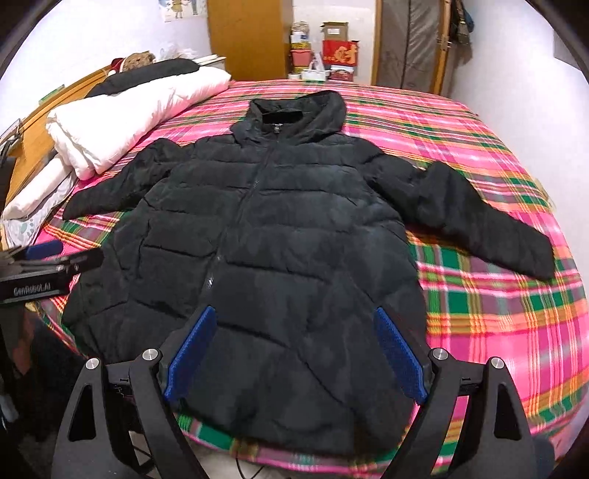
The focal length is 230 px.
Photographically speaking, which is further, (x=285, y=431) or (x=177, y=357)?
(x=285, y=431)

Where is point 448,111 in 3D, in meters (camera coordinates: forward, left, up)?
(0.681, -0.679, 0.595)

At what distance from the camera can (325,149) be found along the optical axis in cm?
42.0

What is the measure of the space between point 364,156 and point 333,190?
0.420 ft

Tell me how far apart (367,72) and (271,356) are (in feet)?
9.656

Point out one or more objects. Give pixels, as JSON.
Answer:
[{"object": "plaid cover", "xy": [496, 313]}]

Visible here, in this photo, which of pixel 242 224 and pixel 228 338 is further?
pixel 242 224

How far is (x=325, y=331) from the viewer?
21.9cm

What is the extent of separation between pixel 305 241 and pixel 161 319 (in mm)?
208

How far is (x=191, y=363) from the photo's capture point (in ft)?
0.259

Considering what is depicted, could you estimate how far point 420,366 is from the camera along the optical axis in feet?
0.211

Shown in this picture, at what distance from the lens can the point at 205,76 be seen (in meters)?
0.831

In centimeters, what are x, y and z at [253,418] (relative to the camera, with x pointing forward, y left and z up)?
(16.6, 3.7, -16.0)

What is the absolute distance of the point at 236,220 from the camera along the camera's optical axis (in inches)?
12.78

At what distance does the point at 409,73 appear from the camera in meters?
1.976

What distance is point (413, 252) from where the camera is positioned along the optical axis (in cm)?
30.5

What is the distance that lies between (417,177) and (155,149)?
1.839 ft

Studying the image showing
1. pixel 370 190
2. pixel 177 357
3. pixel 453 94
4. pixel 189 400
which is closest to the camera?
pixel 177 357
